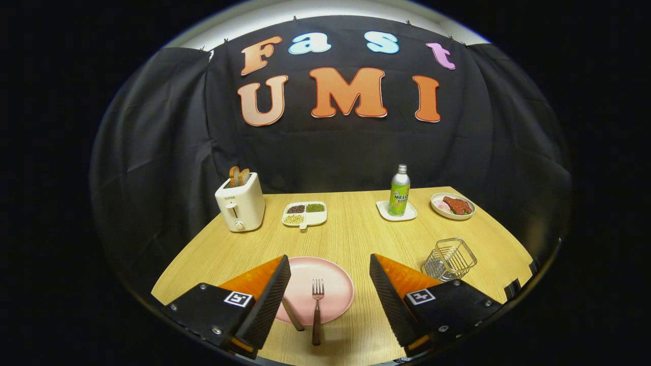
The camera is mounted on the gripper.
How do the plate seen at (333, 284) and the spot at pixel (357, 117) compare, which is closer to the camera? The plate seen at (333, 284).
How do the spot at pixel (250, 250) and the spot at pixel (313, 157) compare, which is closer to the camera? The spot at pixel (250, 250).
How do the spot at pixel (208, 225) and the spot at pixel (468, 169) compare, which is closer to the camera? The spot at pixel (208, 225).
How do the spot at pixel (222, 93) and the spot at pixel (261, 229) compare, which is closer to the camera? The spot at pixel (261, 229).
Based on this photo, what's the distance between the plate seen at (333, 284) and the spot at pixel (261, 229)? 32.1 centimetres.
